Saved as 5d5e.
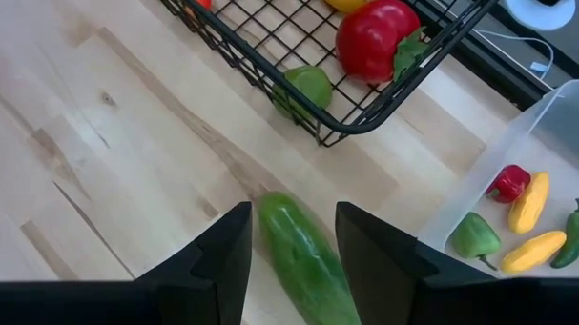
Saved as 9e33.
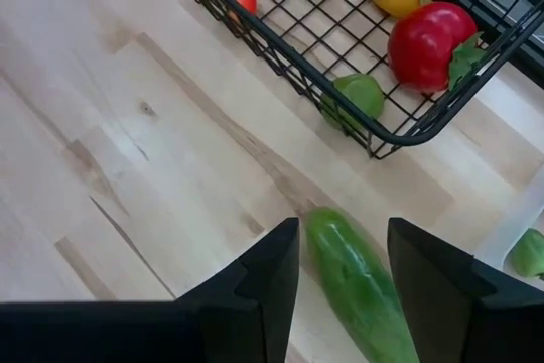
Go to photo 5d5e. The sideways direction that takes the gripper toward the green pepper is right.
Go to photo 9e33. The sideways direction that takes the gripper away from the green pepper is left.
